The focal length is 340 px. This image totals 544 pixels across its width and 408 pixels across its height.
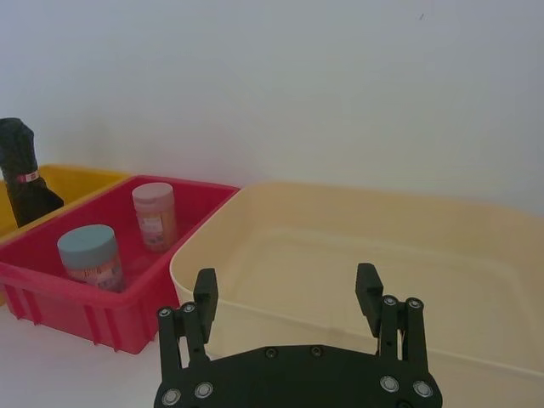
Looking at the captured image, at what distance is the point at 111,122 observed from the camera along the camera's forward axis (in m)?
0.509

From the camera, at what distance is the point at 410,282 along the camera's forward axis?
0.390 metres

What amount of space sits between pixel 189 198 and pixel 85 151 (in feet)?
0.693

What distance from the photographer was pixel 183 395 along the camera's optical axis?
3.95 inches

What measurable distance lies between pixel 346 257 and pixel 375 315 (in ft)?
0.959

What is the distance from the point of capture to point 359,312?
13.83 inches

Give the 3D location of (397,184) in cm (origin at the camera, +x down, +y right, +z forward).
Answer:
(-2.6, 16.0, 43.1)

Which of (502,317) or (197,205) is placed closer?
(502,317)

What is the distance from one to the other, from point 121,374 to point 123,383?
0.010 metres

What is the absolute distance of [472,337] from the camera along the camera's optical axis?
1.050ft

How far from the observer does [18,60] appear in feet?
1.652

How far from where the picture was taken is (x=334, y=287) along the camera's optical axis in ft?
1.264

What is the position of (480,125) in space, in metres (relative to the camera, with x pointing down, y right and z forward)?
(-0.089, 0.234, 0.374)

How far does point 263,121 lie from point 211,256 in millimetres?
194

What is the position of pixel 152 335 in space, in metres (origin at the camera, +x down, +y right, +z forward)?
(0.122, -0.112, 0.308)

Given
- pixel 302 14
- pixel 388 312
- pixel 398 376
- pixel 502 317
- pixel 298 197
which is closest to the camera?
pixel 398 376

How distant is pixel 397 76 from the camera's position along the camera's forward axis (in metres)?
0.377

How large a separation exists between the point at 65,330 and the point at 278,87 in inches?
13.94

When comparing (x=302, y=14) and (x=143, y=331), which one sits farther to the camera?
(x=302, y=14)

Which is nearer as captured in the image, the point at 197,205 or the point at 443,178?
the point at 443,178

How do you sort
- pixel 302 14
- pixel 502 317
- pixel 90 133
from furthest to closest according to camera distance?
pixel 90 133 → pixel 302 14 → pixel 502 317

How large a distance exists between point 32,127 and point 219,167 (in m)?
0.336

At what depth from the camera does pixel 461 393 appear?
205mm
